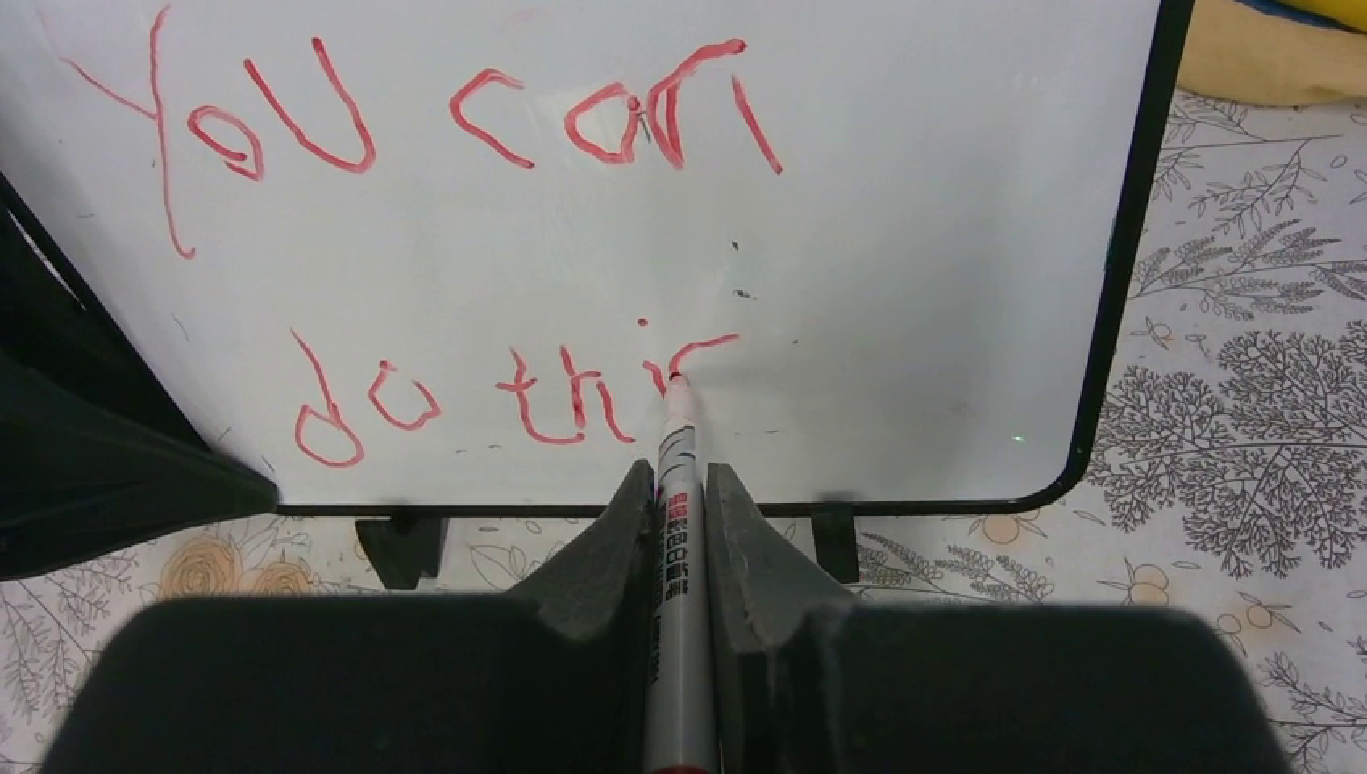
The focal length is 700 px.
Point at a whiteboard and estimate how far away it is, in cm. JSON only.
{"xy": [935, 210], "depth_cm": 16.5}
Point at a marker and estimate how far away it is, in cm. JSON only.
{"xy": [674, 445], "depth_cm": 16.0}
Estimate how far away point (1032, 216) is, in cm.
16.2
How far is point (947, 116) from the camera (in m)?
0.152
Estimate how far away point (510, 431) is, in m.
0.225
